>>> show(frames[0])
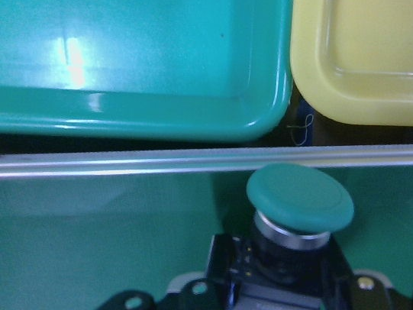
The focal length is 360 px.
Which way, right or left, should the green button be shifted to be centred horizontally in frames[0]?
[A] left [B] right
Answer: [A] left
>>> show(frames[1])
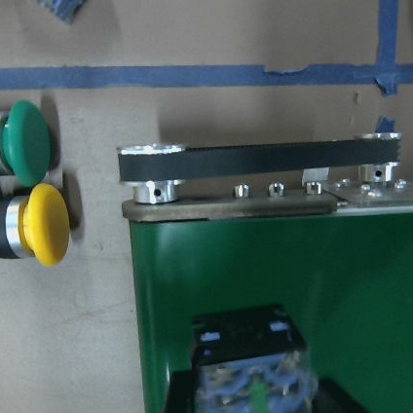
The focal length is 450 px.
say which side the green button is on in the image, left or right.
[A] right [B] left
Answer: [B] left
